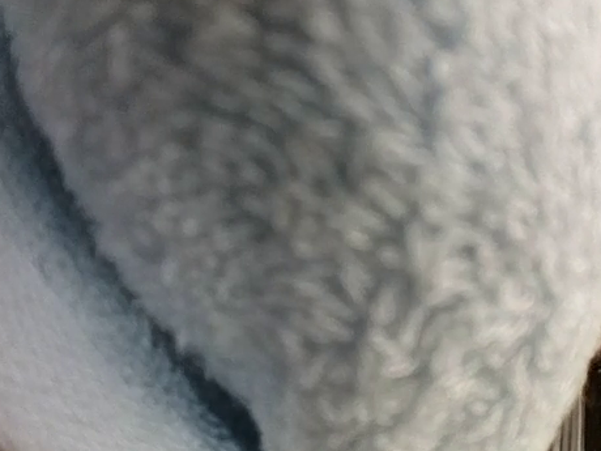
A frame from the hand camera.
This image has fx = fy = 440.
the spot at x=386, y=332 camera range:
4.6 cm
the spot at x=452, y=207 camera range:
4.2 cm
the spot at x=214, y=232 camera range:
4.6 cm
